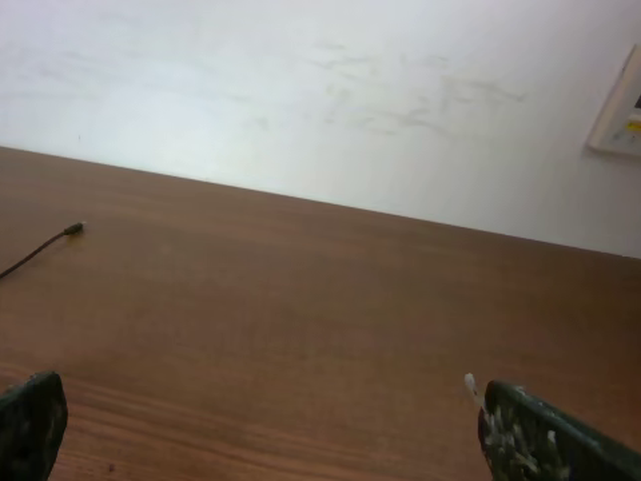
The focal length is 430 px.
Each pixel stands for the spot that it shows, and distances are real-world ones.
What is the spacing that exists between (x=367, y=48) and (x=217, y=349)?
406 mm

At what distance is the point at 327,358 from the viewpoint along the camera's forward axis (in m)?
0.354

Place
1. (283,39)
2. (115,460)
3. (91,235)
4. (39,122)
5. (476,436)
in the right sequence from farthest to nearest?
(39,122), (283,39), (91,235), (476,436), (115,460)

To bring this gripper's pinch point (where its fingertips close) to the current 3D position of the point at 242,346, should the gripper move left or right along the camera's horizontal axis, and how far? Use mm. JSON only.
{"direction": "left", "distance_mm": 54}

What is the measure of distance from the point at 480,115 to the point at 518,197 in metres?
0.130

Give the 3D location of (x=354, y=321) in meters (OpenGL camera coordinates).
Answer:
(0.030, -0.074, -0.403)

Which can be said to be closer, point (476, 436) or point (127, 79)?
point (476, 436)

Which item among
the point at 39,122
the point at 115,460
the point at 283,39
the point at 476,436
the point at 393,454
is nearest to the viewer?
the point at 115,460

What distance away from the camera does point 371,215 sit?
2.035ft

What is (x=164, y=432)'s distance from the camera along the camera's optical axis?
0.870ft

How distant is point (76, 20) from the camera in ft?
1.733

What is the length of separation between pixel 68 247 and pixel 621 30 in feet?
2.159

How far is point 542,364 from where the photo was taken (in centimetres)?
40.3

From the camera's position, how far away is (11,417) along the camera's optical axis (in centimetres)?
7.1

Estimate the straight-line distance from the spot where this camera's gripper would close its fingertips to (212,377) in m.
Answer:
0.238

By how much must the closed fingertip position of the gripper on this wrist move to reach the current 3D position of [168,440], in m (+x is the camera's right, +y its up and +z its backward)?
(-0.085, -0.090, -0.167)

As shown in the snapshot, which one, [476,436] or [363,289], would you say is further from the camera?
[363,289]

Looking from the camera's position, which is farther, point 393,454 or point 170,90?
point 170,90

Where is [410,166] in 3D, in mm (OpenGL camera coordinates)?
(121, 102, -608)

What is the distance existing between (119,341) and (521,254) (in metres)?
0.504

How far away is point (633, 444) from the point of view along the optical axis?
0.342 meters

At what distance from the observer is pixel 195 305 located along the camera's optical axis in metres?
0.379

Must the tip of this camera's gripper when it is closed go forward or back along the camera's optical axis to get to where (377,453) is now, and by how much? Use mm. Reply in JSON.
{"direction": "forward", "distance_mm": 192}

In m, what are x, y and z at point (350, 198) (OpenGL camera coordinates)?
(0.041, 0.060, -0.631)

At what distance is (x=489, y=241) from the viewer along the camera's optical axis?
2.027ft

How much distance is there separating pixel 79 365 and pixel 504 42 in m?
0.563

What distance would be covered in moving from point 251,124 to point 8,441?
55.2 centimetres
